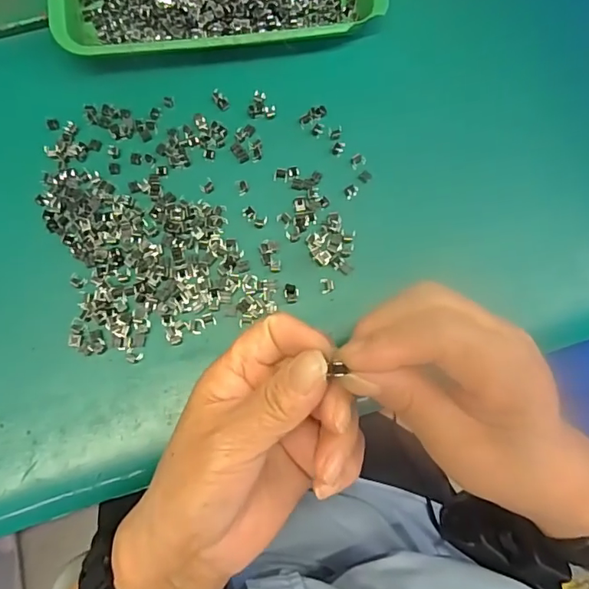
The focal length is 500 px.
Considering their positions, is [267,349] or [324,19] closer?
[267,349]

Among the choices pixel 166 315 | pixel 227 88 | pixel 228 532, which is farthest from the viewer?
pixel 227 88

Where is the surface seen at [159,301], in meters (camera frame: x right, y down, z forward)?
(-0.079, 0.003, 0.288)

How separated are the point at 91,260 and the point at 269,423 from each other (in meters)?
0.152

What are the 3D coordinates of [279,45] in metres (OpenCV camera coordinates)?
(-0.011, -0.162, 0.314)

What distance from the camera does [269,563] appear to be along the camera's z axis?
1.162 ft

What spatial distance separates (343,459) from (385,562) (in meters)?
0.107

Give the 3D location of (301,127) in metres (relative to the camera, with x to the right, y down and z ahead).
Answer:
(0.004, -0.109, 0.319)

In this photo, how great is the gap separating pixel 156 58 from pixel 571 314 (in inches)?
11.76

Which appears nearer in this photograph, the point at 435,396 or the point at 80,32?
the point at 435,396

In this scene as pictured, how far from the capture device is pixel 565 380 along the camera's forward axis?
0.923 meters

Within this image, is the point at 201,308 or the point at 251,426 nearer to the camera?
the point at 251,426

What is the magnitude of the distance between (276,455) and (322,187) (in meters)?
0.159

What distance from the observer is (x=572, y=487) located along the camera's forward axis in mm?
232

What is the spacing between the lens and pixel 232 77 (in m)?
0.315

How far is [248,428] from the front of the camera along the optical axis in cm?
21.3

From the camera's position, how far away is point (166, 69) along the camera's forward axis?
1.009 ft

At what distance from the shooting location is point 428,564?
278 millimetres

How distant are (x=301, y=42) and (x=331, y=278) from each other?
156 mm

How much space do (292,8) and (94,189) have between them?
179 mm

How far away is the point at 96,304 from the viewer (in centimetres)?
28.3

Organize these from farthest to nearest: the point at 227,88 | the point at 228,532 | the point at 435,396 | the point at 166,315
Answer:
the point at 227,88
the point at 166,315
the point at 228,532
the point at 435,396

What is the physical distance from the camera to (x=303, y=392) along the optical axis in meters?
0.210
